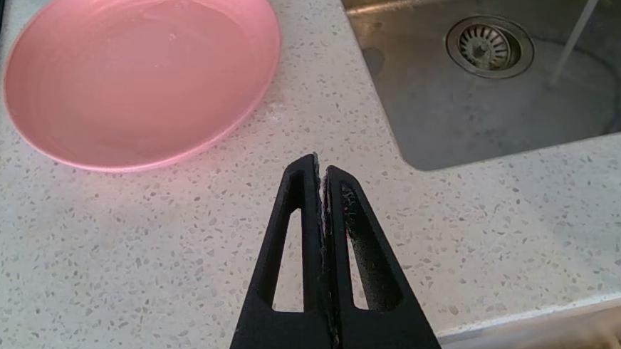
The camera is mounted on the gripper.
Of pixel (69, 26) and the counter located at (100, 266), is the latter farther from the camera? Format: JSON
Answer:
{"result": false}
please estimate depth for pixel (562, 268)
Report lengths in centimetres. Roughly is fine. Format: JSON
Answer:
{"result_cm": 27}
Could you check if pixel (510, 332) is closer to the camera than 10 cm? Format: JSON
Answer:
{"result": false}
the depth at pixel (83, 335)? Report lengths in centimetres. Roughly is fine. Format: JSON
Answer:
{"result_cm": 25}
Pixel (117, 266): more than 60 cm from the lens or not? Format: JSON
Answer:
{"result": false}
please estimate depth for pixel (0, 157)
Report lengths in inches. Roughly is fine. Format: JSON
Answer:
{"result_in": 12}
